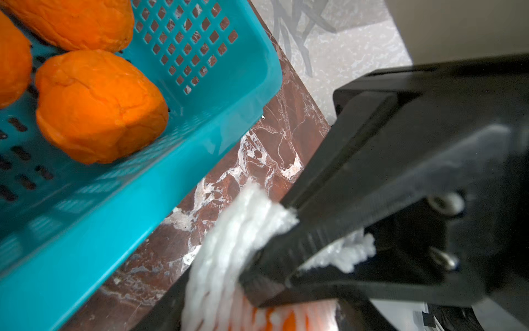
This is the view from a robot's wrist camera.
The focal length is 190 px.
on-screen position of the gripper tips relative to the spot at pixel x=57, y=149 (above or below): Below
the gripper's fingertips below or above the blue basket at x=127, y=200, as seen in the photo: Below
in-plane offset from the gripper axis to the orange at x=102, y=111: Left: 8.6 centimetres, up: 6.7 centimetres
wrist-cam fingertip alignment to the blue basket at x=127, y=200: Left: 4.4 centimetres, up: 5.1 centimetres
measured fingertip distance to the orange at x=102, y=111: 11.5 centimetres
